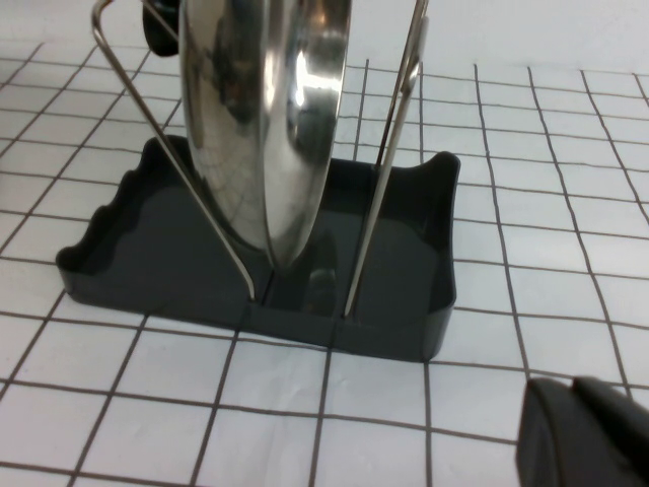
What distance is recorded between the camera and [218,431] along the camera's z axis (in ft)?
0.957

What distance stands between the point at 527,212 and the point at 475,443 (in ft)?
0.641

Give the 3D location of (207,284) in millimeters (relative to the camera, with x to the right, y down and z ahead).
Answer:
(-64, 20, 361)

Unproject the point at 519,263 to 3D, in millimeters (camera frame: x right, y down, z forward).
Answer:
(131, 8, 394)

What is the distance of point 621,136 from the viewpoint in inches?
20.40

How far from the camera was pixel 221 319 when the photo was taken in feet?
1.086

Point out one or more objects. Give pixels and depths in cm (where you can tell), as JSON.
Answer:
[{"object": "shiny lid", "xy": [263, 131]}, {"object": "dark grey tray", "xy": [143, 244], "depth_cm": 38.1}]

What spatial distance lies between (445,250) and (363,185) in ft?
0.275

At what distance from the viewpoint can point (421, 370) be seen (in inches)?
12.81

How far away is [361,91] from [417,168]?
0.150m

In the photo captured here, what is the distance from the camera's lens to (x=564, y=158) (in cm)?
48.6

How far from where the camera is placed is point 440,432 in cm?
30.0

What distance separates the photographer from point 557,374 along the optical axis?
0.334 meters

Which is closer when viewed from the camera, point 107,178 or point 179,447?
point 179,447

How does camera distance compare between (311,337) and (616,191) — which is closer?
(311,337)

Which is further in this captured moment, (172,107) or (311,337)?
(172,107)

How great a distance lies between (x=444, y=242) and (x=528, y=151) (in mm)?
155

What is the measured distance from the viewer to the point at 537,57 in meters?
0.595
